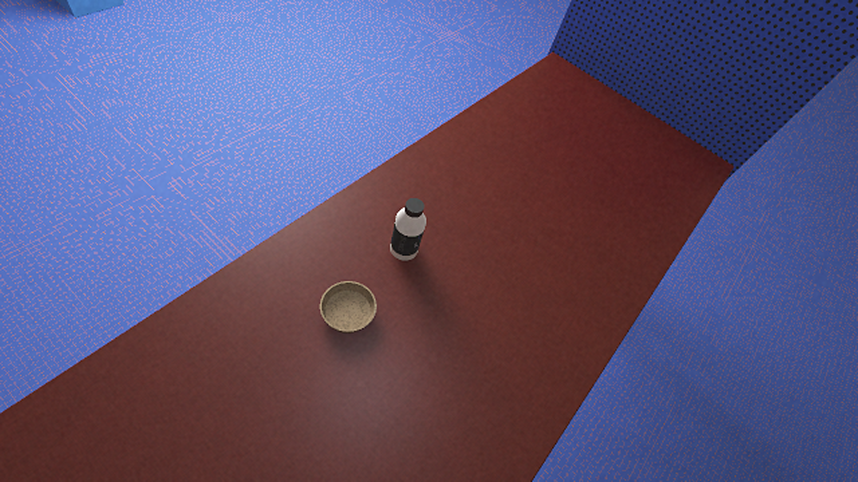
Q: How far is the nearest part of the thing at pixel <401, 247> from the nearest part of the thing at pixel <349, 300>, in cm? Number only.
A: 9.1
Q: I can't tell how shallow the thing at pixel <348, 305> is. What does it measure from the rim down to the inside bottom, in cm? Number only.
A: 1.8
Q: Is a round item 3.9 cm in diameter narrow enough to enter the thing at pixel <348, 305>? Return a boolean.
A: True
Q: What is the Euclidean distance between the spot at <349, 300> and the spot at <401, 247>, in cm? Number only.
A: 12.6
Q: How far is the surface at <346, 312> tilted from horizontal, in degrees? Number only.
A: 0
